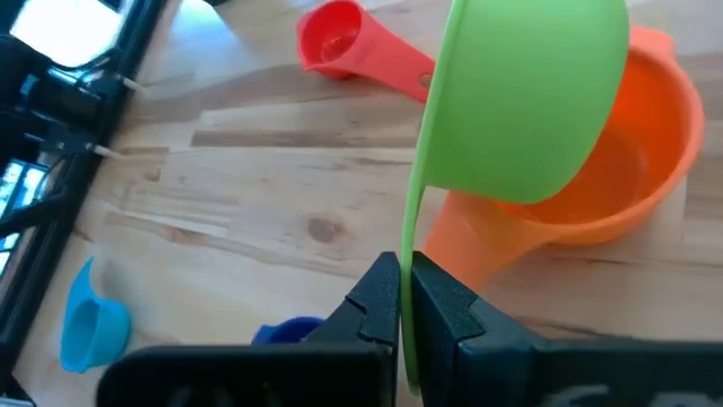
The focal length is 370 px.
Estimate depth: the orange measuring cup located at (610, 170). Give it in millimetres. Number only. 183
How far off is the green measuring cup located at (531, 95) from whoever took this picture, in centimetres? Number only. 9.5
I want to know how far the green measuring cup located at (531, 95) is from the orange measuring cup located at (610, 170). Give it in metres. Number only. 0.119
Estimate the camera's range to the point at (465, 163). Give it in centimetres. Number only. 10.5
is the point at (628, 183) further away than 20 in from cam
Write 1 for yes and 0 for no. 0
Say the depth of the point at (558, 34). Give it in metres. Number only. 0.092
